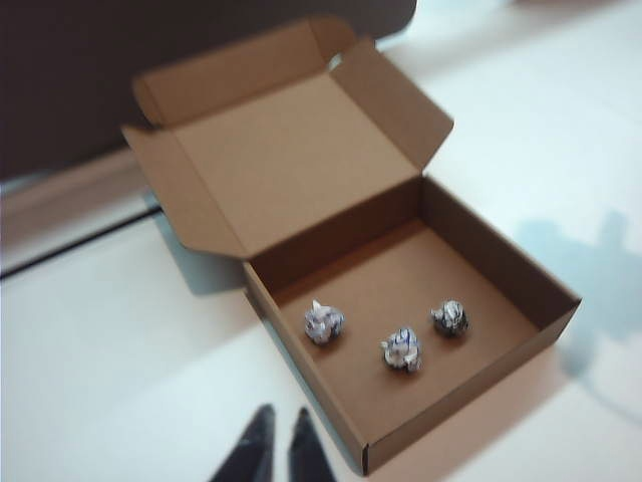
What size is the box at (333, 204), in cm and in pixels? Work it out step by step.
Actual size ≈ 41.9 cm
Endpoints: (222, 49), (471, 398)
Apparent size = √((471 - 222)² + (398 - 49)²) = 429 px
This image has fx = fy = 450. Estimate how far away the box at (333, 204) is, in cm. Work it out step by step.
Depth = focal length × actual size / apparent size = 450 × 41.9 / 429 = 44.0 cm
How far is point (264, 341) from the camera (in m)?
0.412
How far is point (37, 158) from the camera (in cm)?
54.3
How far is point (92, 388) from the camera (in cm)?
39.3
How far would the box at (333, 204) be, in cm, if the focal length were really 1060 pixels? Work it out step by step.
Depth = focal length × actual size / apparent size = 1060 × 41.9 / 429 = 103.5 cm
